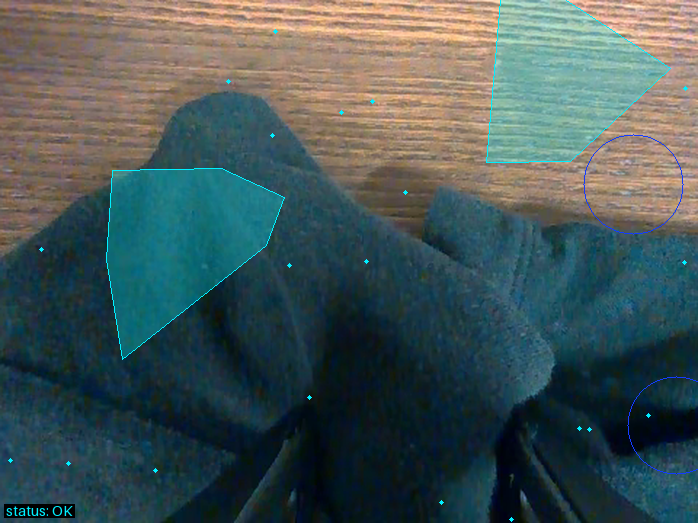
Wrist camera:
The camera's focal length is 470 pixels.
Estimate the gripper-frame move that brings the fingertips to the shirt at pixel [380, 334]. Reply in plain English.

You'd move 0.005 metres to the left, 0.021 metres up and 0.003 metres forward.

